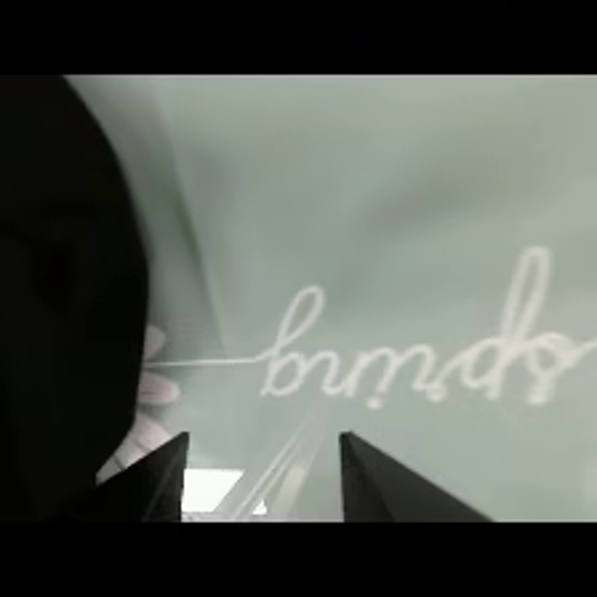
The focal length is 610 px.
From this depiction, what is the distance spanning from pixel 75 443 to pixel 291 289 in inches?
4.90

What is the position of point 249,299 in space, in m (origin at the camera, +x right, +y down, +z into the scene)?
(-0.003, -0.012, 0.216)

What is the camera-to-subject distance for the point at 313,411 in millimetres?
220

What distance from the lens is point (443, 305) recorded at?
0.616 feet

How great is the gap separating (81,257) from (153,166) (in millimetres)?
50

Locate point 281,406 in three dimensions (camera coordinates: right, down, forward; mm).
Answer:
(8, 27, 225)

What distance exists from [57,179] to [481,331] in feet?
0.53

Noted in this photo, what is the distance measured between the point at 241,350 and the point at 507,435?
9.4cm

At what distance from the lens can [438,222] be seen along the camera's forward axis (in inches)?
7.18

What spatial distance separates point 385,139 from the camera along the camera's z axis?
18.2cm

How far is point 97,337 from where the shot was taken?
0.25 metres

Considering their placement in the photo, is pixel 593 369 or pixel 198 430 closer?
pixel 593 369

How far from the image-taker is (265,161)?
0.654ft

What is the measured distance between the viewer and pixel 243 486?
9.63 inches

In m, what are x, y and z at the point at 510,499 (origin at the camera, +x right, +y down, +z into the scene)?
(0.082, 0.055, 0.200)

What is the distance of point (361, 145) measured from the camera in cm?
18.6

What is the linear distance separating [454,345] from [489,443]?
0.04 meters

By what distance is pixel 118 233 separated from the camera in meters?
0.23

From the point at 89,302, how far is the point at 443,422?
0.463 ft
